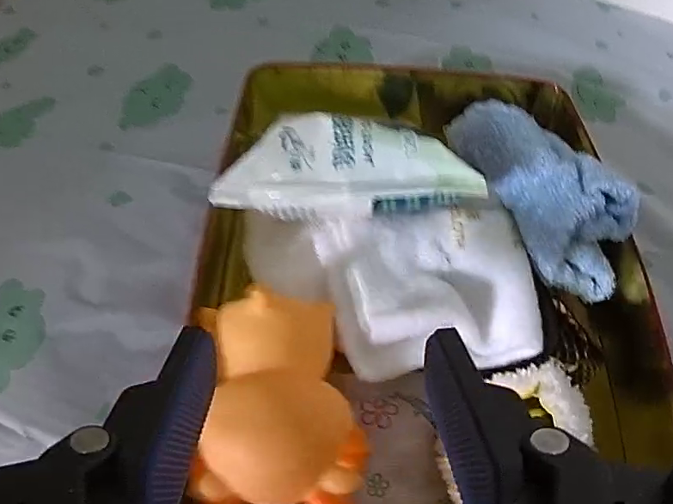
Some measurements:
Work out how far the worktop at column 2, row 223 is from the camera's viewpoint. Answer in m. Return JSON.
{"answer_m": 0.259}

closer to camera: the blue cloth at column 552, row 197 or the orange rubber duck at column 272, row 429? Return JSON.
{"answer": "orange rubber duck"}

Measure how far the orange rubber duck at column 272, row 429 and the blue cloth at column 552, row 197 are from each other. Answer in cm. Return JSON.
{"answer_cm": 13.2}

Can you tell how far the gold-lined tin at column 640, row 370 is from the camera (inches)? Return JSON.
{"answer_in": 6.9}

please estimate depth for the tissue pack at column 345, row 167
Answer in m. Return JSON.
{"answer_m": 0.190}

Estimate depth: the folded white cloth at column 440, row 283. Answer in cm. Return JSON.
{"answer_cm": 18.7}

